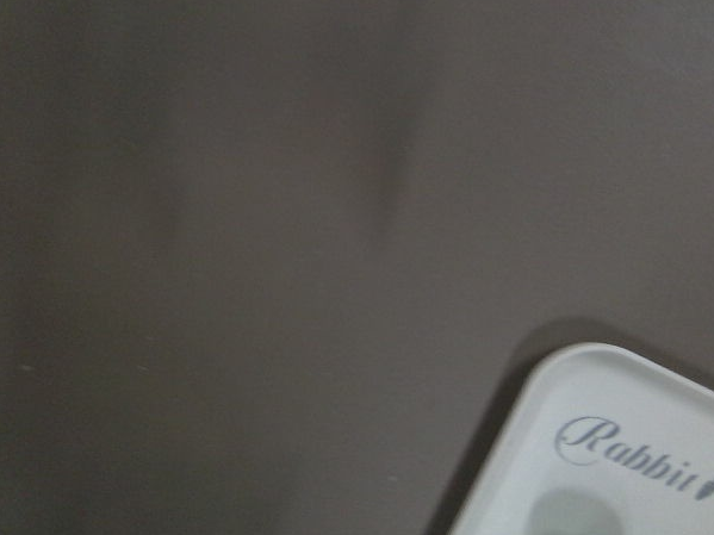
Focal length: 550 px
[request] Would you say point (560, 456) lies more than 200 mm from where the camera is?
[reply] Yes.
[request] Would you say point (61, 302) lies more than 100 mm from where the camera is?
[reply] Yes.
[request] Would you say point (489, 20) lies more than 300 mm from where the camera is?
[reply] No.
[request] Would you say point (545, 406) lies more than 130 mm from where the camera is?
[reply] Yes.
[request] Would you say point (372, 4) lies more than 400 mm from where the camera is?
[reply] No.
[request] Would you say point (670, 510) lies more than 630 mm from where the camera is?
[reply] No.
